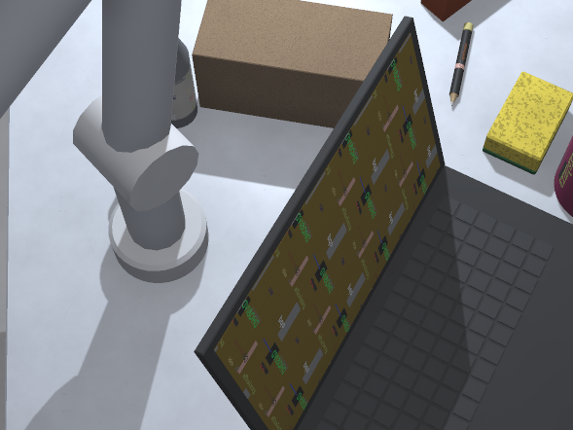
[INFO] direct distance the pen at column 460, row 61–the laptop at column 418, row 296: 265 millimeters
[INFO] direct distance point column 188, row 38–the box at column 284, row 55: 161 millimeters
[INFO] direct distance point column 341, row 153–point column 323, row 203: 41 millimeters
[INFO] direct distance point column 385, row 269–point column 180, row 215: 192 millimeters
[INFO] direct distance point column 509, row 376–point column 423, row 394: 77 millimeters
